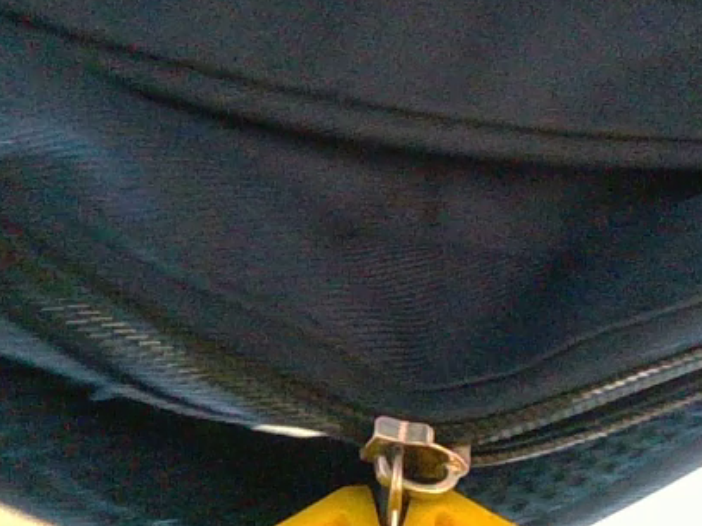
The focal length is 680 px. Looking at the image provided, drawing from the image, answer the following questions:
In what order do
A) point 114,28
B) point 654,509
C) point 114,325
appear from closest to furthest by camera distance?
1. point 114,325
2. point 114,28
3. point 654,509

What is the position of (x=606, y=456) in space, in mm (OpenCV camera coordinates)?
(51, 38, 131)

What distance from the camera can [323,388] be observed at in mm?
106

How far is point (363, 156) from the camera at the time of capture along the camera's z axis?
14.9cm

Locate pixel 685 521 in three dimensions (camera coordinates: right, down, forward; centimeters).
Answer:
(9.9, 7.6, 19.3)

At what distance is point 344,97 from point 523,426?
0.078 m

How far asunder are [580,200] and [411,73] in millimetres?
50

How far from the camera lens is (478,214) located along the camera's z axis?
15.4 centimetres

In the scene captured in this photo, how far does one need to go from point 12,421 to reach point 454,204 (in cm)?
9.7

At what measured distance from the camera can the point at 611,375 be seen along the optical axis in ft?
0.370

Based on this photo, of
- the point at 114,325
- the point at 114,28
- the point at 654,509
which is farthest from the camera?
the point at 654,509

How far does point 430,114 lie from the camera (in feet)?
0.489

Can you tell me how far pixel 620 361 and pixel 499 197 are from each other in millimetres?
54

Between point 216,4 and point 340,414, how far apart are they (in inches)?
3.47

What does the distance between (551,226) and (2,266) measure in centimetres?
11.2

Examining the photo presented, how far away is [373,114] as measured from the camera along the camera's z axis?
0.146 m

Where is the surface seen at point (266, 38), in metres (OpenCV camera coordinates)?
(-0.017, -0.046, 0.142)

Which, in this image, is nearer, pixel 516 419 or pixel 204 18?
pixel 516 419

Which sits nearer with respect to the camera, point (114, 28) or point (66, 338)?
point (66, 338)

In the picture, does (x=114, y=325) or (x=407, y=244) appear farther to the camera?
(x=407, y=244)

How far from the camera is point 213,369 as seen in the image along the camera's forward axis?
105 millimetres

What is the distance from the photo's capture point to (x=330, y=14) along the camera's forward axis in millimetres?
145

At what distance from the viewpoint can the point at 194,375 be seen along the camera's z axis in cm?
10.4
